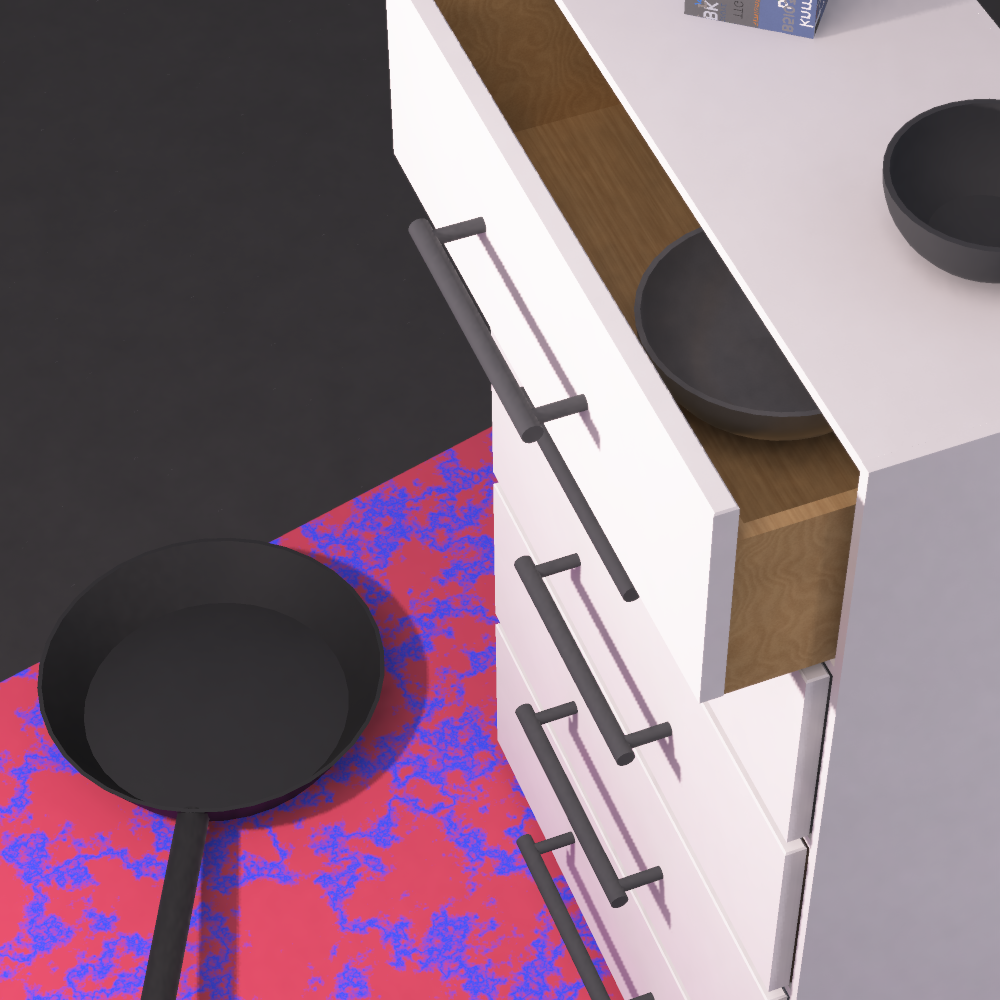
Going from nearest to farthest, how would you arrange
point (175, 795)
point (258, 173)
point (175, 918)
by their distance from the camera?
point (175, 918) < point (175, 795) < point (258, 173)

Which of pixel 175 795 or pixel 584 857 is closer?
pixel 584 857

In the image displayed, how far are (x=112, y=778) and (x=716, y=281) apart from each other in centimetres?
70.6

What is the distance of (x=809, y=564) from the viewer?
1188 millimetres

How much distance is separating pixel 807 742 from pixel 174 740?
72.9 centimetres

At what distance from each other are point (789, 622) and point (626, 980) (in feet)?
1.941

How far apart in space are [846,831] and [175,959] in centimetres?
55.0

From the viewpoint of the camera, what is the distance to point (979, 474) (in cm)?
116.6

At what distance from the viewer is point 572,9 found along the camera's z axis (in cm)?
133.7

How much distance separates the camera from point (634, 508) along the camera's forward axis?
1.238m

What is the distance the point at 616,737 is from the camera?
1476 mm

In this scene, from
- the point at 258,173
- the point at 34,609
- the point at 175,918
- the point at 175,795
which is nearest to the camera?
the point at 175,918

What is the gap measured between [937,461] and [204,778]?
863 mm

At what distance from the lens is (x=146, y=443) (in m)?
2.977

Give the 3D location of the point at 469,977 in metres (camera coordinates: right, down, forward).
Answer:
(-0.020, 0.311, 1.791)

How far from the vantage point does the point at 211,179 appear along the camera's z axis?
325.7 cm

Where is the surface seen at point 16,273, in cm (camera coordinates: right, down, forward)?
(-55.4, -26.0, 315.4)

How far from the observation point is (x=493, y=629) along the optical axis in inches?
78.01

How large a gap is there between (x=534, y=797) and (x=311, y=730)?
17.4 cm

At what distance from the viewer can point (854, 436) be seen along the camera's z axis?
115.0 cm

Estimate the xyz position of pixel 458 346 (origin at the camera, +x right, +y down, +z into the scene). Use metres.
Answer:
(-0.046, -0.171, 3.070)

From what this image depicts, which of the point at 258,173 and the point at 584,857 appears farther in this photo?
the point at 258,173
